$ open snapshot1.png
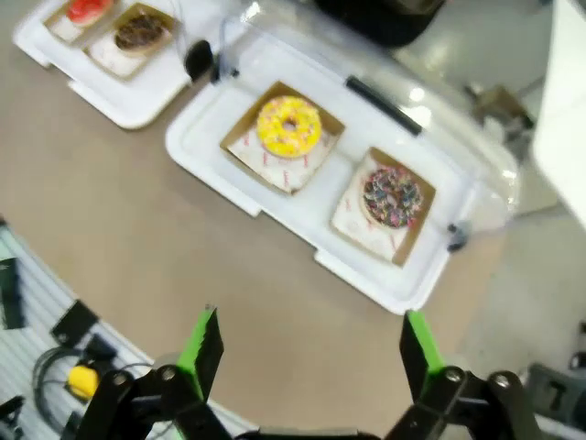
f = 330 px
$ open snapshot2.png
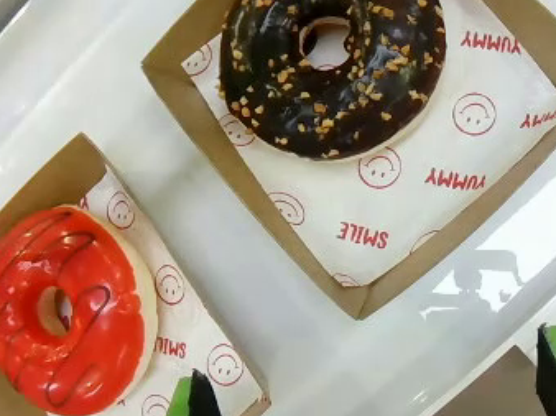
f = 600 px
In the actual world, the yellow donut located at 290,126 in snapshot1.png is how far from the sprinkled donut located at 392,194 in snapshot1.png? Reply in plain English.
The yellow donut located at 290,126 in snapshot1.png and the sprinkled donut located at 392,194 in snapshot1.png sit about 179 mm from each other.
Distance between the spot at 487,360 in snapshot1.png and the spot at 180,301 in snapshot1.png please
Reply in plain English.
The spot at 180,301 in snapshot1.png lies at a distance from the spot at 487,360 in snapshot1.png of about 1600 mm.
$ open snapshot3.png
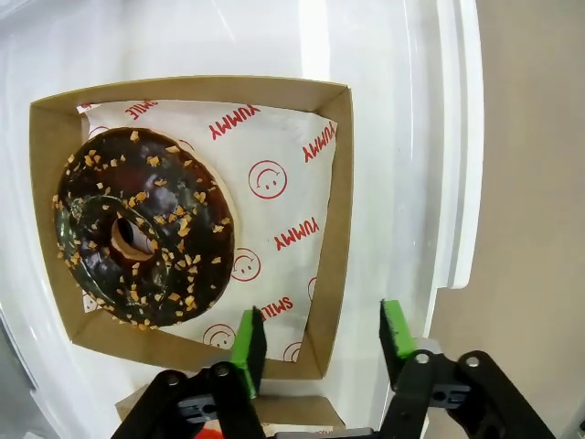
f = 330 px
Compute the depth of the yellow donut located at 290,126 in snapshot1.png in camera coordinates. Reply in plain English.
In camera coordinates, the yellow donut located at 290,126 in snapshot1.png has a depth of 473 mm.
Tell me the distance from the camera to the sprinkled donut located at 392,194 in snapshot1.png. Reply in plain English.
By my estimate, the sprinkled donut located at 392,194 in snapshot1.png is 466 mm from the camera.
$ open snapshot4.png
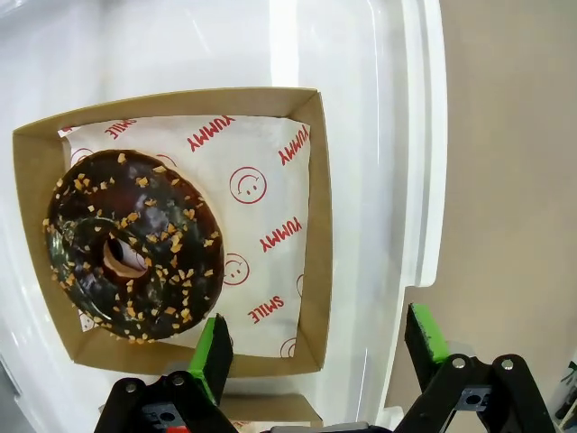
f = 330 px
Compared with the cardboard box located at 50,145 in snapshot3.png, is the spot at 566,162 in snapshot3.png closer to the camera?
No.
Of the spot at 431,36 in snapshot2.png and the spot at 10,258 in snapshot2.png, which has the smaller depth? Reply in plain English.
Measured from the camera, the closer of the spot at 431,36 in snapshot2.png and the spot at 10,258 in snapshot2.png is the spot at 431,36 in snapshot2.png.
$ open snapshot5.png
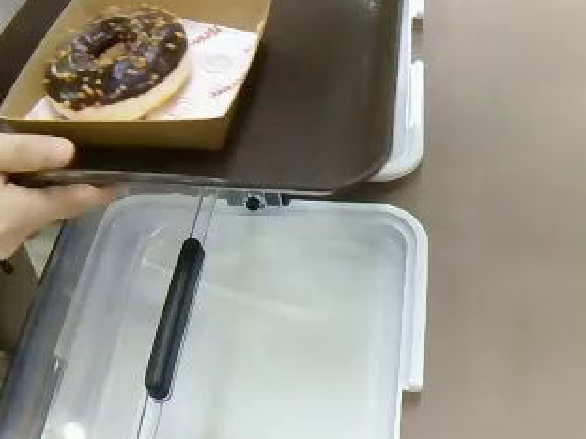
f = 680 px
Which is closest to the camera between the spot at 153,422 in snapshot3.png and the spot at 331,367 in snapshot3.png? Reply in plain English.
Looking at the spot at 153,422 in snapshot3.png and the spot at 331,367 in snapshot3.png, the camera sits closer to the spot at 153,422 in snapshot3.png.
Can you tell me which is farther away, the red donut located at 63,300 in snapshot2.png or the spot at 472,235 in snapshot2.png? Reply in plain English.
When the red donut located at 63,300 in snapshot2.png and the spot at 472,235 in snapshot2.png are compared by camera distance, the farther is the red donut located at 63,300 in snapshot2.png.
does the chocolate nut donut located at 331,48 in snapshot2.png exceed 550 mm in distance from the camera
No.
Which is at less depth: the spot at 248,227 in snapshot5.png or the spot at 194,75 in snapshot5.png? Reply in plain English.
Depth-wise, of the spot at 248,227 in snapshot5.png and the spot at 194,75 in snapshot5.png, the nearer is the spot at 194,75 in snapshot5.png.
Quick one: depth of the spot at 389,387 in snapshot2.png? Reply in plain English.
From where the picture was taken, the spot at 389,387 in snapshot2.png is about 235 mm away.
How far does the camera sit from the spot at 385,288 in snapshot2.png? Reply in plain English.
The z-distance from the camera to the spot at 385,288 in snapshot2.png is 236 mm.
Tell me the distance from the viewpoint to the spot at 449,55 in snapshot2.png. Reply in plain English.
The spot at 449,55 in snapshot2.png is at a depth of 238 mm.
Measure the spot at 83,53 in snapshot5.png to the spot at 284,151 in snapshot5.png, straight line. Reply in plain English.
As the crow flies, the spot at 83,53 in snapshot5.png to the spot at 284,151 in snapshot5.png is 148 mm.
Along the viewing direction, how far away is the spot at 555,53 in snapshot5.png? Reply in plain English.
By my estimate, the spot at 555,53 in snapshot5.png is 785 mm from the camera.
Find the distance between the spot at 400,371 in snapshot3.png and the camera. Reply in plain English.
The spot at 400,371 in snapshot3.png sits 94 mm from the camera.
